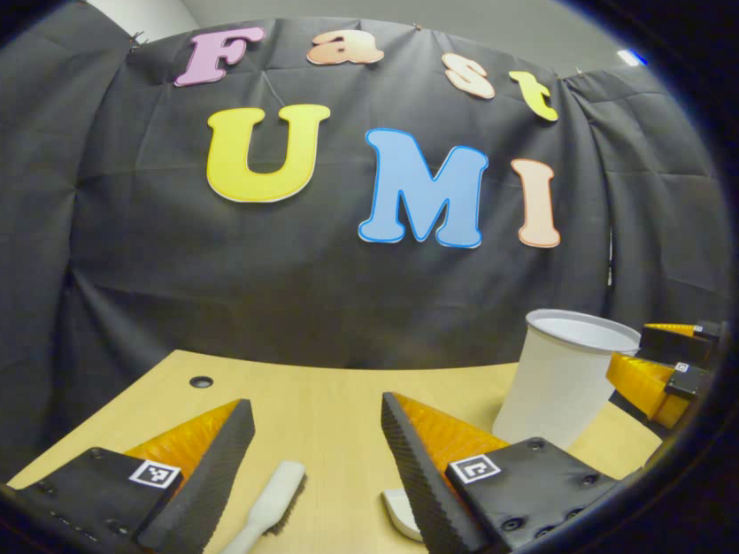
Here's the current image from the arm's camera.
The camera sees the spot at pixel (431, 134) at a depth of fifty-four centimetres.
The distance from the camera to the spot at pixel (211, 112) is forty-six centimetres.
In camera coordinates, the spot at pixel (358, 320) has a depth of fifty-seven centimetres.
From the lens, the spot at pixel (144, 242) is about forty-eight centimetres away.
The 3D distance between the spot at pixel (527, 154) and the spot at pixel (358, 320) comes to sixty-two centimetres.
The picture puts the spot at pixel (527, 154) at a depth of fifty-seven centimetres.
